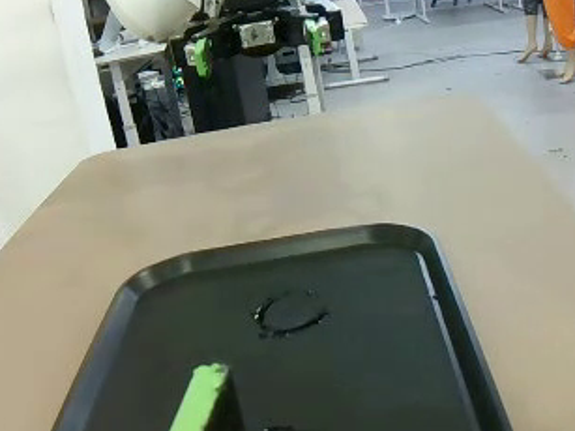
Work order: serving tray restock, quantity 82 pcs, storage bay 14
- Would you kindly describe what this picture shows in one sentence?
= A dark tray with a wet-looking ring mark on it sits on a tan tabletop, with a green-tipped gripper finger in the foreground and robot equipment, desks and a grey floor in the background.
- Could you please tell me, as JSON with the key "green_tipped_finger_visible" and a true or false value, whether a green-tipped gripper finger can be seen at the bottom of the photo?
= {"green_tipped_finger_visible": true}
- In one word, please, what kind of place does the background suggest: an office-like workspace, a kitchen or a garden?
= Workspace
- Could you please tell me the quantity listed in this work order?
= The quantity listed is 82 pcs.
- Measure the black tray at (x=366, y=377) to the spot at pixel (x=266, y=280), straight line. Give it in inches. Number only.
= 6.2
